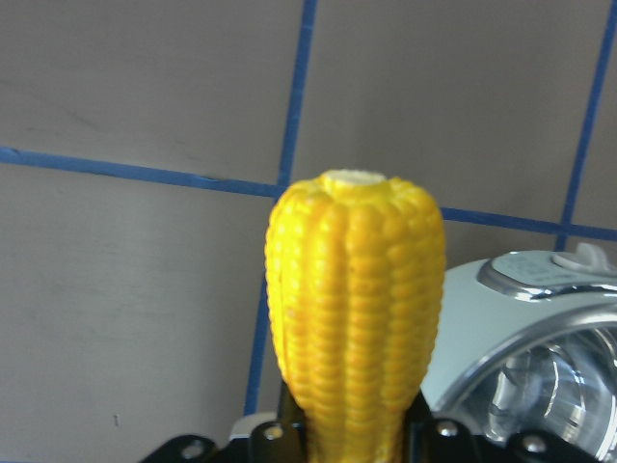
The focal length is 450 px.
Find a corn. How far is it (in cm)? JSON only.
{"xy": [357, 243], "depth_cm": 10.4}
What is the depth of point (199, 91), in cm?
31.9
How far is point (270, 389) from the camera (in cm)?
36.1
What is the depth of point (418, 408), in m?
0.127
